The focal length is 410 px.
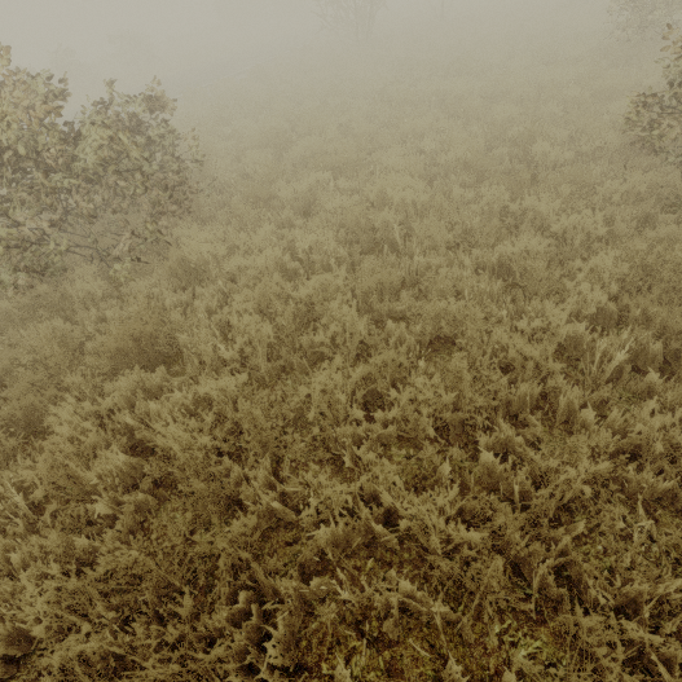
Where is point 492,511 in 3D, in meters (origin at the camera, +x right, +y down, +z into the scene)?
(1.00, 1.14, 2.83)

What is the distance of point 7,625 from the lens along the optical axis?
2589 millimetres

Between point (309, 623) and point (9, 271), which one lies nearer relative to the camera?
point (309, 623)

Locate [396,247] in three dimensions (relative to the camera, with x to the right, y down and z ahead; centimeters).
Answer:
(78, -134, 595)

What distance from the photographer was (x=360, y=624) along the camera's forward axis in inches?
102

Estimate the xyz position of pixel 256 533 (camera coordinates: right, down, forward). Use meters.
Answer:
(-0.60, 1.35, 2.89)

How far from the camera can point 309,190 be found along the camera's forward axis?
7.88m

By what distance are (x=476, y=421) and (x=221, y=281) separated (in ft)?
11.7

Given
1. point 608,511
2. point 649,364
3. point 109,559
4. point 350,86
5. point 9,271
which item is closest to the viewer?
point 109,559

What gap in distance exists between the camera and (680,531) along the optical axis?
9.14 feet

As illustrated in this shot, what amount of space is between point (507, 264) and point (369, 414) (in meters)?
2.56

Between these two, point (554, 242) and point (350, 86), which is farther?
point (350, 86)

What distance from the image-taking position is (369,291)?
485 centimetres

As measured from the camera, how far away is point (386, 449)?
3506 millimetres

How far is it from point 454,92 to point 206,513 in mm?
10761

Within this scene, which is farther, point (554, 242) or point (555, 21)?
point (555, 21)

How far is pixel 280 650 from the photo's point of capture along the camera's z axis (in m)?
2.33

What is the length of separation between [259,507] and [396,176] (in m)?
5.12

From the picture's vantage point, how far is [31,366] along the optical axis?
4403 millimetres

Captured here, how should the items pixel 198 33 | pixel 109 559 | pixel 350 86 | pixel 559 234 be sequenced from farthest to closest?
pixel 198 33 > pixel 350 86 > pixel 559 234 > pixel 109 559

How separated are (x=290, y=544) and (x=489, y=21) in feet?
79.4

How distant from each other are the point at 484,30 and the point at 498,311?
19.4 m

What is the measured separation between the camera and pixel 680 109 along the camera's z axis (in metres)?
5.25
